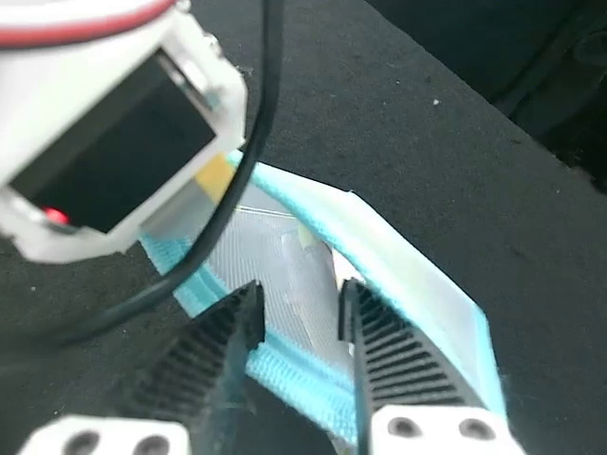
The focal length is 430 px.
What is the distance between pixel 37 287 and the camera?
9.69 inches

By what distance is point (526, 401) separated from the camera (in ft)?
0.908

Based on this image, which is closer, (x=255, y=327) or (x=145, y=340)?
(x=255, y=327)

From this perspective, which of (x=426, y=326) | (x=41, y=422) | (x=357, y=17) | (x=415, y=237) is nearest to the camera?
(x=426, y=326)

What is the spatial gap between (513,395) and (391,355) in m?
0.231

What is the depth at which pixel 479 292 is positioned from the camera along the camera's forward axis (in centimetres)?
30.8

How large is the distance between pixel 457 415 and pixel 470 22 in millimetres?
632

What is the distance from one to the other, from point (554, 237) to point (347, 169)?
0.176 meters

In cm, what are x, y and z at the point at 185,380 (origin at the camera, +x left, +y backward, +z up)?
(2.3, -8.8, -3.2)

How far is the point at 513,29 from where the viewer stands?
56.9cm

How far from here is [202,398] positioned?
84 mm

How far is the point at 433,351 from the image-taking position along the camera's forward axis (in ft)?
0.315

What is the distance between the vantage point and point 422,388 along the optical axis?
0.282 feet

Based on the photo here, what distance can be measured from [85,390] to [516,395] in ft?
0.847

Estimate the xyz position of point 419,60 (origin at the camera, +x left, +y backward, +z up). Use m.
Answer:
(-0.121, -0.425, 0.162)

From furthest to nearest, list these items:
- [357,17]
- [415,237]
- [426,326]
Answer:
[357,17] → [415,237] → [426,326]

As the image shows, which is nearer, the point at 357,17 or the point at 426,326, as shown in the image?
the point at 426,326

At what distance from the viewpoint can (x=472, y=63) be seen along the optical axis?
626 millimetres

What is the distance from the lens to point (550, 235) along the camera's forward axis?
34.8cm

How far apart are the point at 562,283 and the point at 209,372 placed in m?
0.323

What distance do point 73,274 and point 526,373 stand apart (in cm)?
29.4

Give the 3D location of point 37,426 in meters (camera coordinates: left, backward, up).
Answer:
(0.129, -0.214, -0.101)

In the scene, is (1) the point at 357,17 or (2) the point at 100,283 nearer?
(2) the point at 100,283
